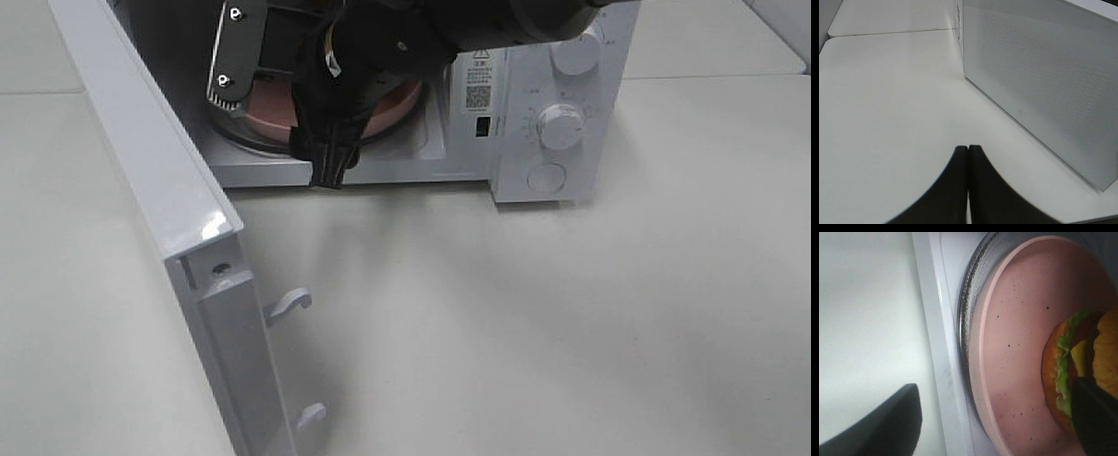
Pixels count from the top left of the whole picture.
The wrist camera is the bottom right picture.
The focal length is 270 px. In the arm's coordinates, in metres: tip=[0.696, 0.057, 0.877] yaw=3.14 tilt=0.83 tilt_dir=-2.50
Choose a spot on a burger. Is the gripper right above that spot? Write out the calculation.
Burger: pixel (1114, 365)
Where the gripper would land: (885, 380)
Error right in the image ≈ 0.108 m
Error up in the image ≈ 0.013 m
Image right, in the arm's axes = (cos(yaw), sin(yaw)) = (cos(3.14), sin(3.14)) = (-1.000, 0.002)
Image up, in the arm's axes = (-sin(yaw), cos(yaw)) = (-0.002, -1.000)
Move = error right × image right + error up × image up = 0.108 × (-1.000, 0.002) + 0.013 × (-0.002, -1.000) = (-0.108, -0.013) m
Goal = tip + move = (0.696, 0.057) + (-0.108, -0.013) = (0.588, 0.044) m
Distance to move = √((-0.108)² + (-0.013)²) = 0.109 m
Lined up (within 0.02 m)? 0.109 ≥ 0.02, so no
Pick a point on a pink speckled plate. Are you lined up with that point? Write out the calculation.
Pink speckled plate: pixel (1025, 316)
Where the gripper would land: (885, 380)
Error right in the image ≈ 0.095 m
Error up in the image ≈ 0.052 m
Image right, in the arm's axes = (cos(yaw), sin(yaw)) = (cos(3.14), sin(3.14)) = (-1.000, 0.002)
Image up, in the arm's axes = (-sin(yaw), cos(yaw)) = (-0.002, -1.000)
Move = error right × image right + error up × image up = 0.095 × (-1.000, 0.002) + 0.052 × (-0.002, -1.000) = (-0.095, -0.052) m
Goal = tip + move = (0.696, 0.057) + (-0.095, -0.052) = (0.601, 0.005) m
Distance to move = √((-0.095)² + (-0.052)²) = 0.108 m
Lined up (within 0.02 m)? 0.108 ≥ 0.02, so no
